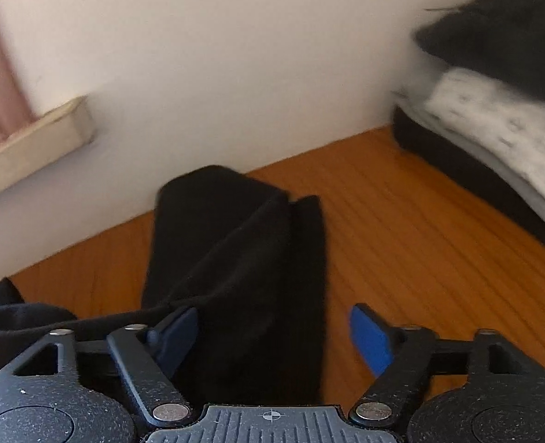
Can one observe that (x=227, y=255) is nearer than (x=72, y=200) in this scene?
Yes

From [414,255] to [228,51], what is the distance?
0.182 meters

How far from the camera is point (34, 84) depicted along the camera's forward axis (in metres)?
0.181

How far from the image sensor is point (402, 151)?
25.7 cm

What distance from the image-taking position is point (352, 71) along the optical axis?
260 mm

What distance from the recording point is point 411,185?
8.82 inches

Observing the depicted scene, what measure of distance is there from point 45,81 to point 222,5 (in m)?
0.132

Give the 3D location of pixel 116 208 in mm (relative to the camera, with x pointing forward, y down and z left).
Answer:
(252, -12, 122)

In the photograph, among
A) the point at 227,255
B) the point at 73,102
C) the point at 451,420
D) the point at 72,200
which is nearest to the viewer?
the point at 451,420

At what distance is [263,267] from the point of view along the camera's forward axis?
0.499ft

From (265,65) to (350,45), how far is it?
73 millimetres

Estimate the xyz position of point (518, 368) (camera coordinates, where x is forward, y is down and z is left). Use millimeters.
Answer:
(63, 35, -61)

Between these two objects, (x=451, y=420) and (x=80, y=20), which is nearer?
(x=451, y=420)

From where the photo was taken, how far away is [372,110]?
0.283 m

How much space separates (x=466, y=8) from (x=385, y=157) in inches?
5.65

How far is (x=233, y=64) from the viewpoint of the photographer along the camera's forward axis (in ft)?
0.752

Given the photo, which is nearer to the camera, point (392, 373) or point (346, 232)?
point (392, 373)

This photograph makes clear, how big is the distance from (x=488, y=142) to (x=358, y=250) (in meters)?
0.106

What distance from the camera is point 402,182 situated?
22.9 centimetres

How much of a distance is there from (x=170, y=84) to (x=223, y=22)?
57mm

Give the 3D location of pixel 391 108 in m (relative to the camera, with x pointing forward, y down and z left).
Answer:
(0.287, -0.102, -0.107)

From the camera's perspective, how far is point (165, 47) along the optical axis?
0.206m

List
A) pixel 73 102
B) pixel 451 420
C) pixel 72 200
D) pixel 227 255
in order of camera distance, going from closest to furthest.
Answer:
1. pixel 451 420
2. pixel 227 255
3. pixel 73 102
4. pixel 72 200
